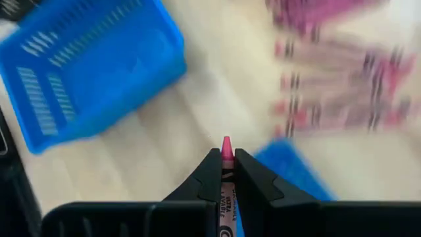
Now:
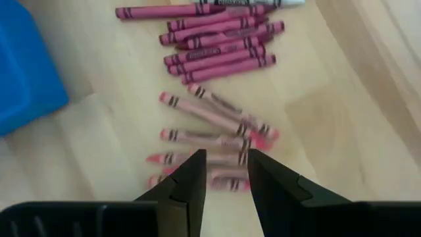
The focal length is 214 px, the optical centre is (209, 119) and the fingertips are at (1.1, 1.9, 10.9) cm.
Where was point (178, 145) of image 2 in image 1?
[301, 91]
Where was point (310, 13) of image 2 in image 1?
out of view
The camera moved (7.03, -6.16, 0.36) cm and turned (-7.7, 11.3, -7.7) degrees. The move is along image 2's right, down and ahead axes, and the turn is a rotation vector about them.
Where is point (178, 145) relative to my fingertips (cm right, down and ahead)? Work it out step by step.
Same point in image 1: (301, 91)
Lens distortion: small
With the camera's turn undone = (301, 91) rotated by (7.7, -11.3, 7.7) degrees = (260, 73)
Shift in x = 260 - 178 = 82 px
Pixels from centre = 260 - 209 = 51 px
Depth = (focal length * move right - pixels from centre * move ahead) / shift = (214 * 7.03 - 51 * 0.36) / 82 = (1504.42 - 18.36) / 82 = 1486.06 / 82 = 18.1 cm
Right of the camera = (x - centre x) * depth / focal length = (178 - 209) * 18.1 / 214 = -2.6 cm
Down from the camera = (y - centre y) * depth / focal length = (145 - 119) * 18.1 / 214 = 2.2 cm
From the fingertips = (right, down, depth) - fingertips = (-2.6, 2.2, 18.1) - (1.1, 1.9, 10.9) = (-3.7, 0.3, 7.2) cm
Between the fingers? no
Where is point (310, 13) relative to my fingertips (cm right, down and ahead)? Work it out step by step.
Same point in image 1: out of view, so can't triangulate
Estimated depth ~ 17.8 cm
Right of the camera = (x - centre x) * depth / focal length = (310 - 209) * 17.8 / 214 = 8.4 cm
Down from the camera = (y - centre y) * depth / focal length = (13 - 119) * 17.8 / 214 = -8.8 cm
From the fingertips = (right, down, depth) - fingertips = (8.4, -8.8, 17.8) - (1.1, 1.9, 10.9) = (7.3, -10.7, 6.9) cm
Between the fingers? no
